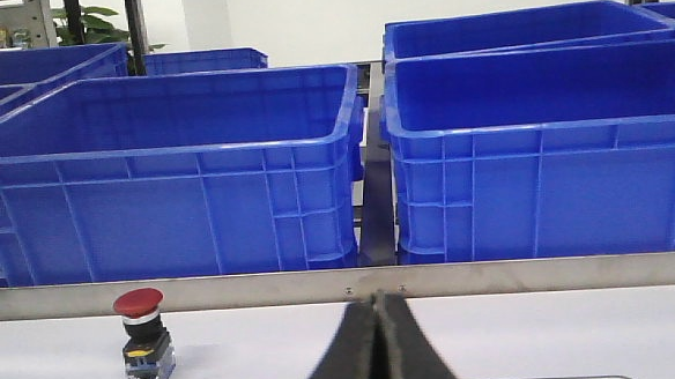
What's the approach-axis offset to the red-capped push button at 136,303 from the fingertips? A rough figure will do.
In the pointing direction, the distance still to close between the jaws and the red-capped push button at 136,303 is 30 centimetres.

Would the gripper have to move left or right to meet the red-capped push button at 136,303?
Measured against the claw, the red-capped push button at 136,303 lies left.

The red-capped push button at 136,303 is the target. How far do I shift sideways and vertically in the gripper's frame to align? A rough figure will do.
The alignment correction needed for the red-capped push button at 136,303 in the end effector's frame is 19 centimetres left and 18 centimetres down.

